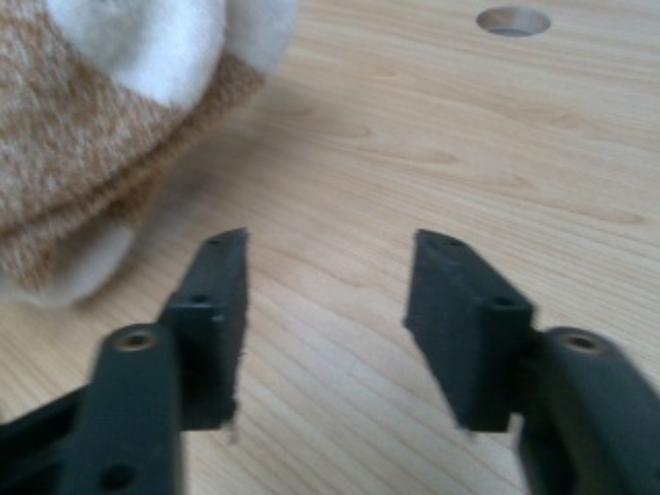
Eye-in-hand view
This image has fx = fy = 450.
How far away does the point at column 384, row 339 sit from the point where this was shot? About 0.175 meters
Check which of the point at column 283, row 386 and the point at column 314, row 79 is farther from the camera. The point at column 314, row 79
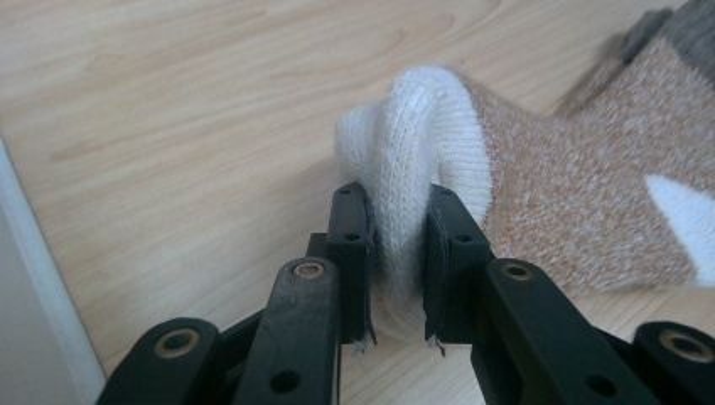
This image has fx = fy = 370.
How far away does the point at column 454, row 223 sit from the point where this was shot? About 0.084 meters
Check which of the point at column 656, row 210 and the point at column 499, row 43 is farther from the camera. The point at column 499, row 43
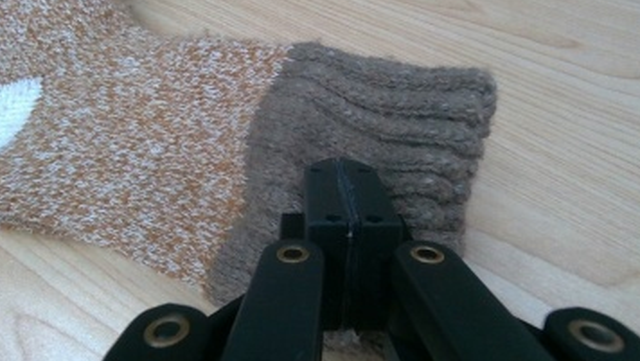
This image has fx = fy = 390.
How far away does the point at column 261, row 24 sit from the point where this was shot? About 0.189 meters
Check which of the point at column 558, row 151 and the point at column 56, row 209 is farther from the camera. The point at column 558, row 151
